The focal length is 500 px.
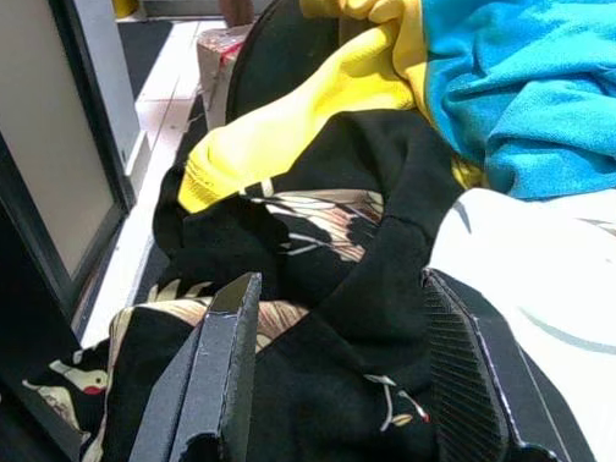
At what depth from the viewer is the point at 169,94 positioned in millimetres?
1350

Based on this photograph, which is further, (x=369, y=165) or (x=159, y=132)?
(x=159, y=132)

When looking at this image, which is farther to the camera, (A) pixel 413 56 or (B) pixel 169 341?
(A) pixel 413 56

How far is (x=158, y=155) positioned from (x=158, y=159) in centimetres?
1.2

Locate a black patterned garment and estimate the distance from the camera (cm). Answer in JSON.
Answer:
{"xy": [313, 337], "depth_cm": 15.7}

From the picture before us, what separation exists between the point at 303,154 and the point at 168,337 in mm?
88

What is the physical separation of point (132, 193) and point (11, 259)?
0.697 metres

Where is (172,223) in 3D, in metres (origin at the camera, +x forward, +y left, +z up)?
(0.223, 0.061, 0.004)

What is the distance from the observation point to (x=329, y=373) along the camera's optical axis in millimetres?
152

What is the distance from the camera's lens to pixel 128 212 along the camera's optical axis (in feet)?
3.395

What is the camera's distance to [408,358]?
0.526ft

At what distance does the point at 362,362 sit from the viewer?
0.154 metres

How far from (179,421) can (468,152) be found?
0.667ft

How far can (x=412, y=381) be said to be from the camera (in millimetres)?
156

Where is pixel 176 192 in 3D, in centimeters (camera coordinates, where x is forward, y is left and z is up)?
(22.5, 6.0, 1.8)

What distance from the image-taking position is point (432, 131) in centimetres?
21.2

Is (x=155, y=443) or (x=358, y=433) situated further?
(x=358, y=433)

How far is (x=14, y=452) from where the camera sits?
36.7cm
